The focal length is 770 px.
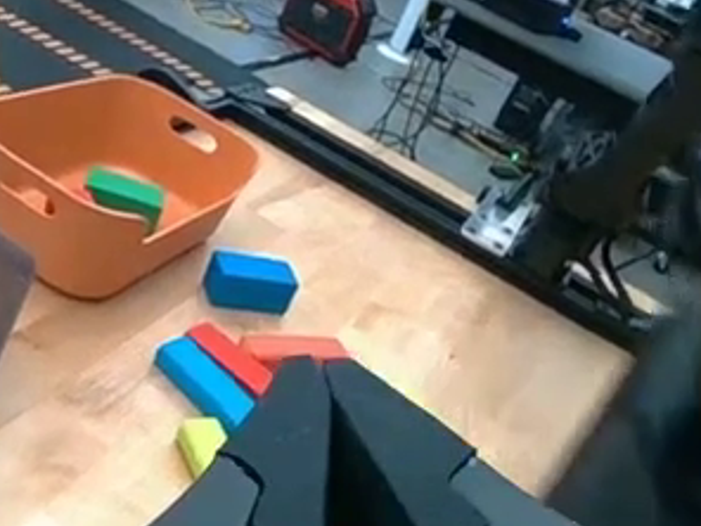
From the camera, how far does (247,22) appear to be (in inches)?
157.82

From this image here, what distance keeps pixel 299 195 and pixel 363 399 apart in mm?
669

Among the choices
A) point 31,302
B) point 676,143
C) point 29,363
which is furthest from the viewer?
point 676,143

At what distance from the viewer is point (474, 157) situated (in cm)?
362.9

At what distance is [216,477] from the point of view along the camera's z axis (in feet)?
0.224

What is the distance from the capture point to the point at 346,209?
771 mm

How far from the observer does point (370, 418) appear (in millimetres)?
85

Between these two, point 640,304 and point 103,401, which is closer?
point 103,401

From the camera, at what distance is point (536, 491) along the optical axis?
1.742 feet

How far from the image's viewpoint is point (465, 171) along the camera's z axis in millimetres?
3436

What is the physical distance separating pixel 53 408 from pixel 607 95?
991 mm

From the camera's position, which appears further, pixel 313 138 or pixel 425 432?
pixel 313 138

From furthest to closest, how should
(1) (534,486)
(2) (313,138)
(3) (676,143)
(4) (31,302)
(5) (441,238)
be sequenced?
(2) (313,138)
(5) (441,238)
(3) (676,143)
(1) (534,486)
(4) (31,302)

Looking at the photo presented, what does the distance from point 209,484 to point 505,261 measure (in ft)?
2.419

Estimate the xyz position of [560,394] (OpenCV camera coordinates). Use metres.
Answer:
(0.167, 0.107, 0.652)

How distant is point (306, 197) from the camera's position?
75.7 cm

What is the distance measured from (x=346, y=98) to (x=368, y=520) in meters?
3.606

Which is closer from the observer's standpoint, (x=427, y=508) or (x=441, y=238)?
(x=427, y=508)

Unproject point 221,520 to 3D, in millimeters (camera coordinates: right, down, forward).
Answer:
(-11, 21, 61)

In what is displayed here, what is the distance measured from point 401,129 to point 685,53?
3.084 metres

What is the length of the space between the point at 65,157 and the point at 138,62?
2.615m

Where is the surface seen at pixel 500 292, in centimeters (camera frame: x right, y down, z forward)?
(14.0, 2.9, 76.4)

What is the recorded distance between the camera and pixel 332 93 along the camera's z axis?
11.652 feet
